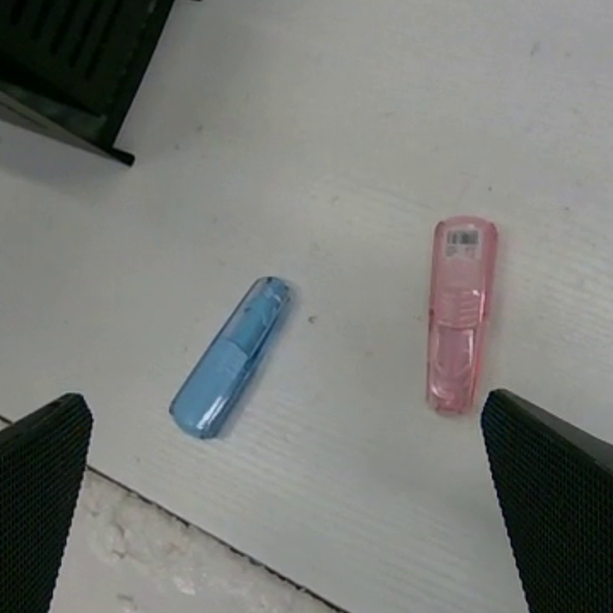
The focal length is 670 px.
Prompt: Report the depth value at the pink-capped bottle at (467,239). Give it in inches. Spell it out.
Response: Eleven inches

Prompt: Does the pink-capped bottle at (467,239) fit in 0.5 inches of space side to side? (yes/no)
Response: No

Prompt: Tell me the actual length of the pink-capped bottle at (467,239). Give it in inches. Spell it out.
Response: Three inches

